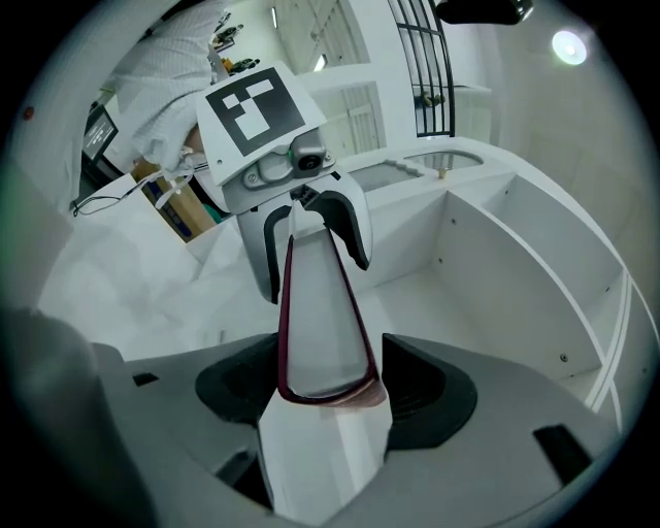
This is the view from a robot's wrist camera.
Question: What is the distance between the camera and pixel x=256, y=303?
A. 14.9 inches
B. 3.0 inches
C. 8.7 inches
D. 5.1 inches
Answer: A

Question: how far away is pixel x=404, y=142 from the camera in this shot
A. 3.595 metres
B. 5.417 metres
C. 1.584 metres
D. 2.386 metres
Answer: C

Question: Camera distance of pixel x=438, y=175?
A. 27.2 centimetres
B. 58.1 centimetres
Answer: A

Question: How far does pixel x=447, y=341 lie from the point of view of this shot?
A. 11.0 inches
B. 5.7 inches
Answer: A

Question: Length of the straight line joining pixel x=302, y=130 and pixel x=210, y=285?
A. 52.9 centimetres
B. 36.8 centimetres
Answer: B

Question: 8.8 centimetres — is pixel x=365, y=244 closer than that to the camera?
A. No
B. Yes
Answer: A

